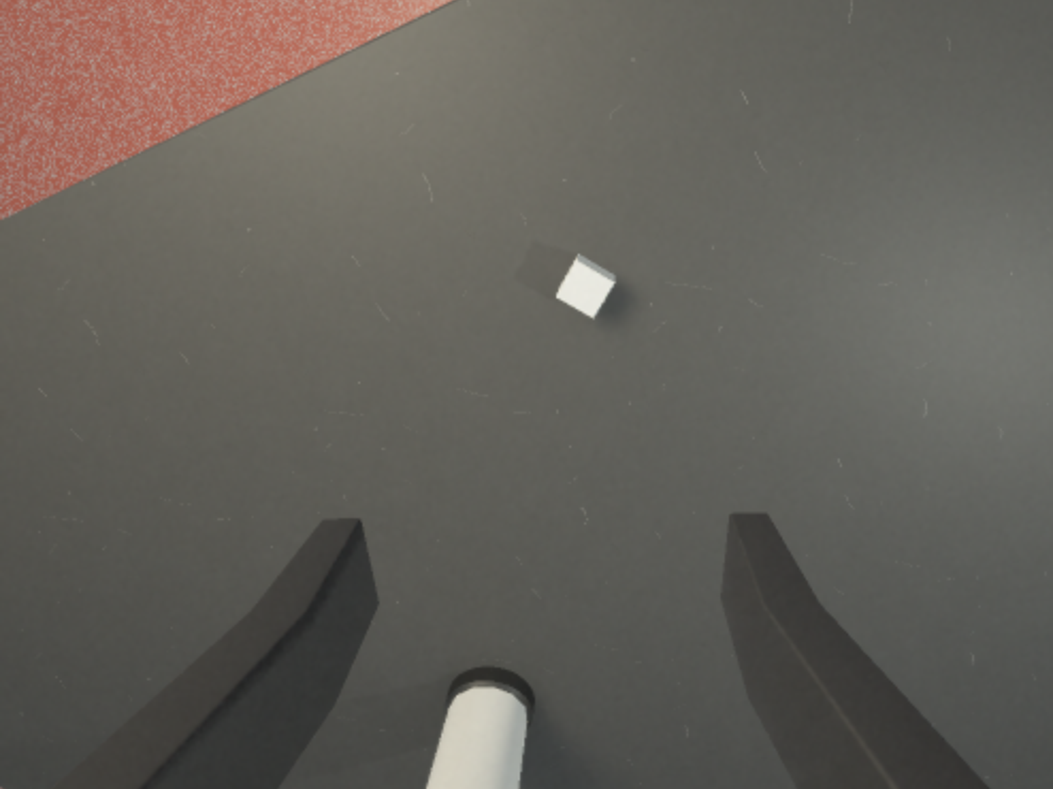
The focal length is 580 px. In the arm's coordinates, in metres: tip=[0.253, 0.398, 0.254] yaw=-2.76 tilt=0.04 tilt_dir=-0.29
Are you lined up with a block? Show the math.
Block: at (585, 286)
Spot straight below the gripper: (588, 271)
Offset right in the picture ≈ -0.002 m
Offset up in the picture ≈ -0.011 m
Picture right, in the arm's axes = (cos(yaw), sin(yaw)) = (cos(-2.76), sin(-2.76)) = (-0.928, -0.372)
Picture up, in the arm's axes = (-sin(yaw), cos(yaw)) = (0.372, -0.928)
Move = offset right * picture right + offset up * picture up = -0.002 * (-0.928, -0.372) + (-0.011) * (0.372, -0.928) = (-0.002, 0.011) m
New position = tip + move = (0.253, 0.398) + (-0.002, 0.011) = (0.251, 0.409) m
Distance to move = sqrt((-0.002)^2 + 0.011^2) = 0.011 m
Lined up (within 0.02 m)? 0.011 < 0.02, so yes
